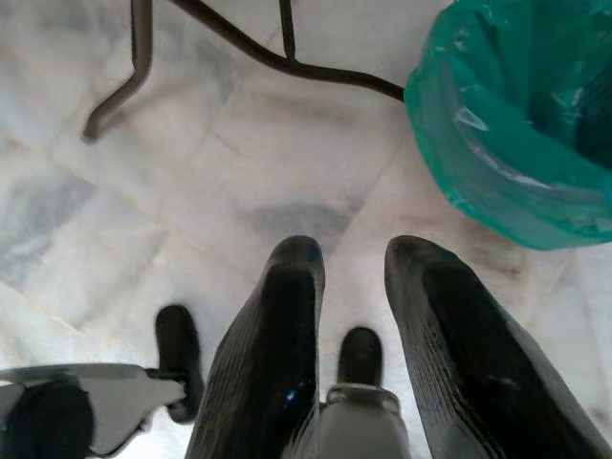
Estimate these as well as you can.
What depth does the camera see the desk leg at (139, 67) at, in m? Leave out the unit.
0.562

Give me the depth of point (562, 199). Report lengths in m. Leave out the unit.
0.366

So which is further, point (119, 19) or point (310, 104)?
point (119, 19)

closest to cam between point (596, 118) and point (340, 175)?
point (596, 118)

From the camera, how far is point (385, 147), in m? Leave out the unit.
0.680

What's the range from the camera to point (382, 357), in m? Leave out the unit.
0.621

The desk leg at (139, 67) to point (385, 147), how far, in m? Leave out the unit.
0.413

